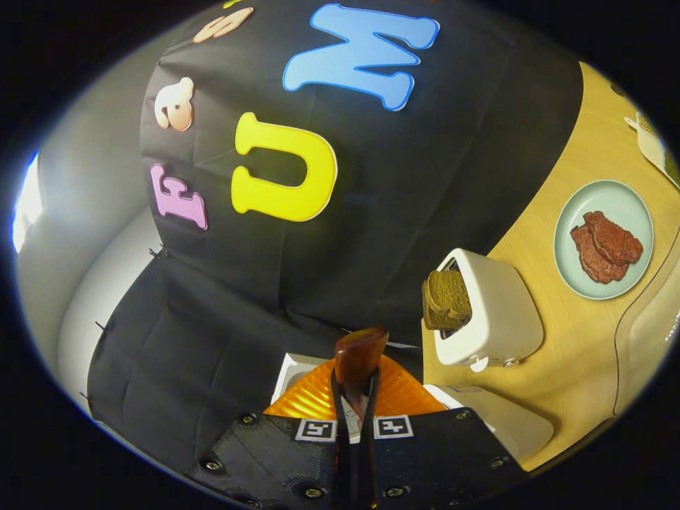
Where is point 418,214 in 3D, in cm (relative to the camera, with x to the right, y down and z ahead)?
(18.9, -11.2, 51.9)

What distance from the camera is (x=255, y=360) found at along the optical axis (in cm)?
79.2

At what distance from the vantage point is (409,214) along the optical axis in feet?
1.727

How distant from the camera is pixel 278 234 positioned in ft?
2.090

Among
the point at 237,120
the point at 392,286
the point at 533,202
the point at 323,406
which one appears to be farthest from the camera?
the point at 392,286

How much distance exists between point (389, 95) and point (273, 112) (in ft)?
0.891

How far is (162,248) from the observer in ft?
2.397

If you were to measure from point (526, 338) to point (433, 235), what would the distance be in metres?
0.368

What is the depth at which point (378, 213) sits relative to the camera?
21.57 inches

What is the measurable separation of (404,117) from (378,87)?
94mm

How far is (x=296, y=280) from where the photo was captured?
2.471 feet

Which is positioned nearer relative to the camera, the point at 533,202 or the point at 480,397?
the point at 480,397

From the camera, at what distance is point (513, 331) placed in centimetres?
24.0

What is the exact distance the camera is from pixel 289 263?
0.713m

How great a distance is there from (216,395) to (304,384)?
96.6 cm

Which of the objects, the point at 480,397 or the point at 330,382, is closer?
the point at 330,382

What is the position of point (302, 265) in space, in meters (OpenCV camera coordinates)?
(-0.116, 0.039, 0.705)

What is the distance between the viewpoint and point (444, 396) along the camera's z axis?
245mm

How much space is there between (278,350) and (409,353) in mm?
486

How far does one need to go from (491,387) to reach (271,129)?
2.697 feet

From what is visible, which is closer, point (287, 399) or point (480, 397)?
point (287, 399)

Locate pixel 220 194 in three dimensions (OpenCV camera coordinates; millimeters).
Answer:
(-358, -205, 593)

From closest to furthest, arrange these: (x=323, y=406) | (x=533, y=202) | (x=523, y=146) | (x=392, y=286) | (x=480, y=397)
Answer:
(x=323, y=406) < (x=480, y=397) < (x=523, y=146) < (x=533, y=202) < (x=392, y=286)
